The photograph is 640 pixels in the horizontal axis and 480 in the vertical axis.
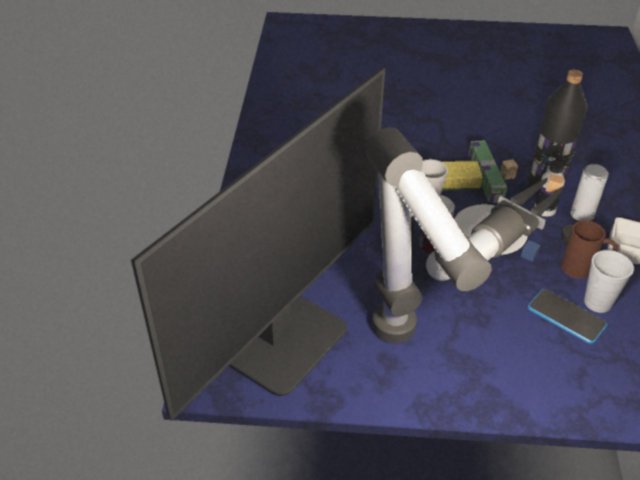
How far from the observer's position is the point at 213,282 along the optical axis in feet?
3.88

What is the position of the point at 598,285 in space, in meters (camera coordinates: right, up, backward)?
(0.553, -0.090, -1.512)

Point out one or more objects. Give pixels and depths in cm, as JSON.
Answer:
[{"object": "monitor", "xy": [262, 259], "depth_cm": 127.9}, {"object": "cube", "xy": [530, 250], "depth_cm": 165.4}]

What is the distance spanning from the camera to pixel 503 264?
1.66 m

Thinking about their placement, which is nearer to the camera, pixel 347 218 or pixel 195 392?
pixel 195 392

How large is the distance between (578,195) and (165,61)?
9.405 ft

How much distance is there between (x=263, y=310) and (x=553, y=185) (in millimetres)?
589

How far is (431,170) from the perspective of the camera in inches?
71.13

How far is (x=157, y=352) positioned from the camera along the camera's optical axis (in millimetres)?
1136

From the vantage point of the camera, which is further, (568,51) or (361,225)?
(568,51)

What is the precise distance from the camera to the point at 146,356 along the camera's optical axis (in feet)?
8.69

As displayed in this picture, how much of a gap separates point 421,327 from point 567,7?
362.7 cm

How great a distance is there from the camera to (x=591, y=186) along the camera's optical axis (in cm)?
168.8

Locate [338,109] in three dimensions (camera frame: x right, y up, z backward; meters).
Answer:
(0.031, 0.219, -1.275)

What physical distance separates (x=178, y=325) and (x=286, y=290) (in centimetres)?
29.7

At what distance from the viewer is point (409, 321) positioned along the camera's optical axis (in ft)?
4.91

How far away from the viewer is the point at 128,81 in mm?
3927

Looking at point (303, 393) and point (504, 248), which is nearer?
point (504, 248)
